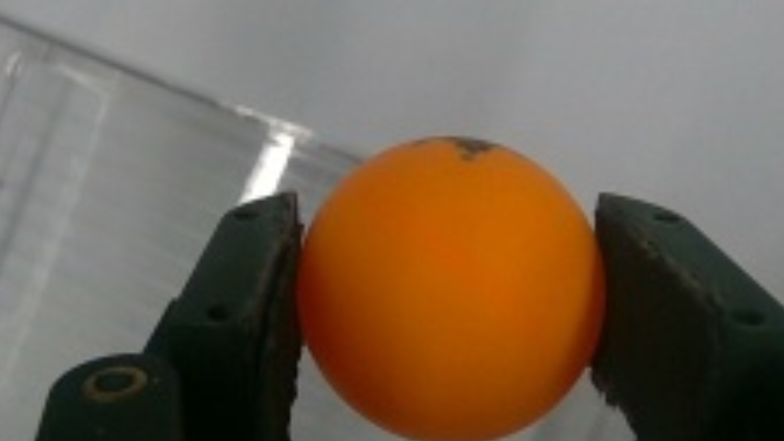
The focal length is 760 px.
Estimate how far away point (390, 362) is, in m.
0.079
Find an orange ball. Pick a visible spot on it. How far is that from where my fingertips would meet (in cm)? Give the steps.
Where the fingertips would meet: pixel (446, 257), depth: about 11.4 cm
Orange ball: pixel (449, 267), depth: about 7.7 cm
Forward = object depth - fingertip depth = 7.7 - 11.4 = -3.7 cm
Right of the fingertips: about -0.3 cm
Down from the fingertips: about -0.1 cm
Total distance = sqrt(forward^2 + right^2 + down^2) = sqrt((-3.7)^2 + (-0.3)^2 + (-0.1)^2) = 3.7 cm
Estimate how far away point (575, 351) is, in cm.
8.3
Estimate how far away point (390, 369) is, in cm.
7.9
